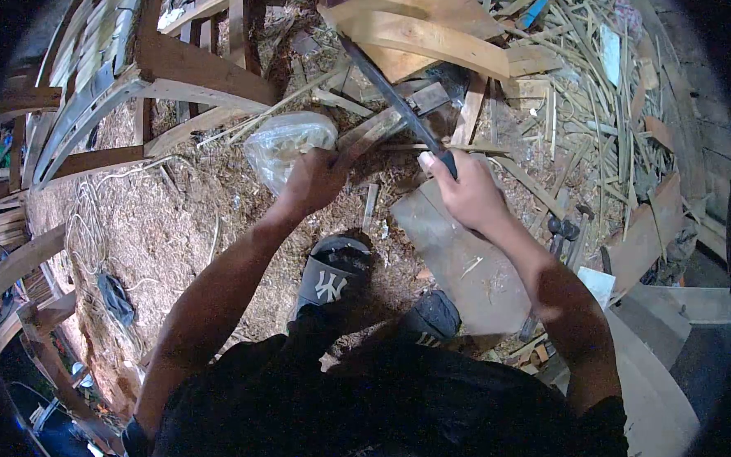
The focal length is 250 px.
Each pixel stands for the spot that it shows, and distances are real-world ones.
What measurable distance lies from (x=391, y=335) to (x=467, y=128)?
1.447 ft

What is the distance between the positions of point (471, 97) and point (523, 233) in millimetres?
261

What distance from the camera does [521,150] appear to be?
401mm

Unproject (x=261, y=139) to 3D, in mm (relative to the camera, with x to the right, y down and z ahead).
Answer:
(-163, -142, 358)

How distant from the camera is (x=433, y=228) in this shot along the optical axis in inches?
17.10

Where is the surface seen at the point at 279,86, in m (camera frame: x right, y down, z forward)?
(-0.159, -0.266, 0.397)

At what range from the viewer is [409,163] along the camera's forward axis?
0.426 metres

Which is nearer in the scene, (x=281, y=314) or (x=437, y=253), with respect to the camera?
(x=437, y=253)

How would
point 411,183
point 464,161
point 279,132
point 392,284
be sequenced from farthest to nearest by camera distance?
point 392,284 → point 411,183 → point 279,132 → point 464,161

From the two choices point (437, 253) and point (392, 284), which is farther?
point (392, 284)

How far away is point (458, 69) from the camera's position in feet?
1.174

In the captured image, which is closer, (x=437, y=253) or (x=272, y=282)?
(x=437, y=253)

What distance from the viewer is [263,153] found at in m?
0.391

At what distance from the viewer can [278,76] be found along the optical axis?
0.391 m

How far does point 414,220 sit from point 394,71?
24.8 cm

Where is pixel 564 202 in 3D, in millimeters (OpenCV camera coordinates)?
(431, -60, 422)

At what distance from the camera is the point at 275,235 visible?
0.966 feet

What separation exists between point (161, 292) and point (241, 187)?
17.74 inches

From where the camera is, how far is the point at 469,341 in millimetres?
508

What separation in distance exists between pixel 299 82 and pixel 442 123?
27.5cm

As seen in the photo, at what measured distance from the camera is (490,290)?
0.451 metres

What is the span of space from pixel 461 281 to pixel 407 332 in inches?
6.45

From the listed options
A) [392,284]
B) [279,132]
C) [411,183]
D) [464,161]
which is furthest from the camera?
[392,284]
